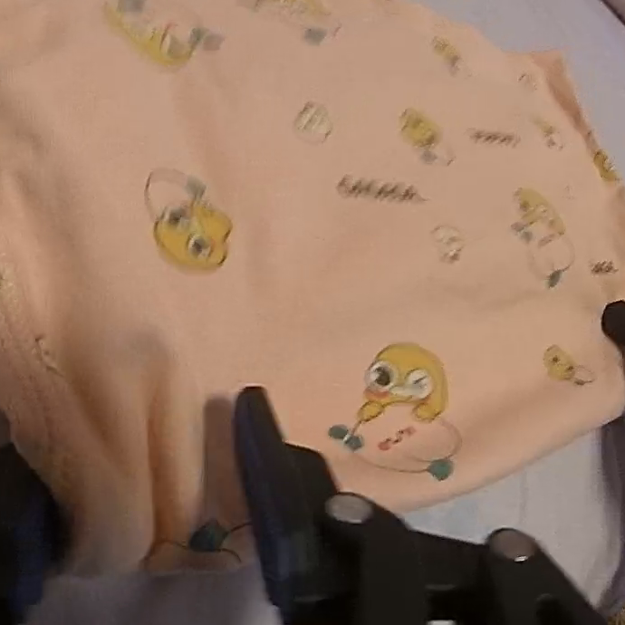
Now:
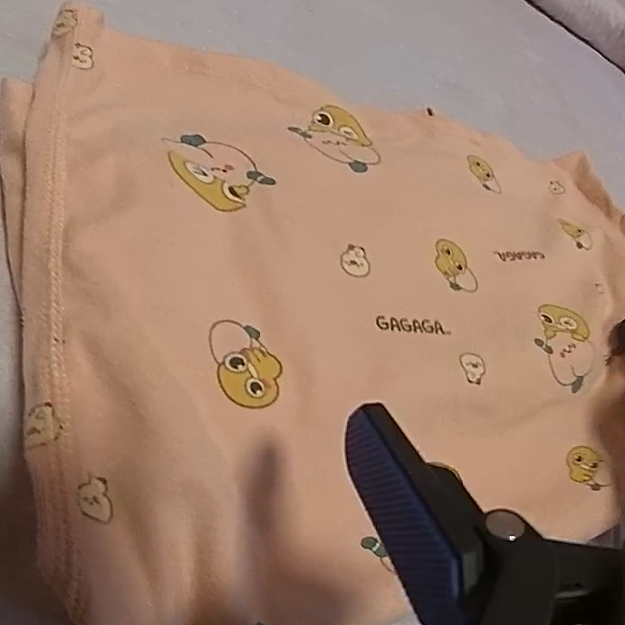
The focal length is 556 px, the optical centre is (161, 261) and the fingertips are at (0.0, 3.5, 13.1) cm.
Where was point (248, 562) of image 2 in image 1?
[200, 446]
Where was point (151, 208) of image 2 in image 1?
[81, 59]
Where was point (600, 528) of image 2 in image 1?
[606, 417]
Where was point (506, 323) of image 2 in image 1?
[482, 202]
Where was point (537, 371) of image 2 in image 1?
[515, 258]
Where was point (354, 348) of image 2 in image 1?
[313, 211]
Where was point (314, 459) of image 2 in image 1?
[270, 332]
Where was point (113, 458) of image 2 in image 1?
[55, 310]
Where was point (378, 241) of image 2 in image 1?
[338, 105]
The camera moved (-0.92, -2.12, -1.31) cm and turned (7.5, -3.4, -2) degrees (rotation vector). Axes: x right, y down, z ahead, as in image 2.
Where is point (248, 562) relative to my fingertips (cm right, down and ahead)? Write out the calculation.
In image 1: (200, 446)
Lens distortion: too large to triangulate
Depth ≈ 11.7 cm
Right of the camera ≈ 2.1 cm
Down from the camera ≈ 7.1 cm
Offset = (right, down, depth) − fingertips = (2.1, 7.1, 11.7) − (0.0, 3.5, 13.1) = (2.1, 3.6, -1.4) cm
Between the fingers? no
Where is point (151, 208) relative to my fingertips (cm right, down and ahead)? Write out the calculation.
In image 1: (81, 59)
Lens distortion: too large to triangulate
Depth ≈ 16.6 cm
Right of the camera = (x − centre x) × depth ÷ focal length = (151 − 161) × 16.6 ÷ 556 = -0.3 cm
Down from the camera = (y − centre y) × depth ÷ focal length = (208 − 261) × 16.6 ÷ 556 = -1.6 cm
Offset = (right, down, depth) − fingertips = (-0.3, -1.6, 16.6) − (0.0, 3.5, 13.1) = (-0.3, -5.1, 3.5) cm
Between the fingers? no
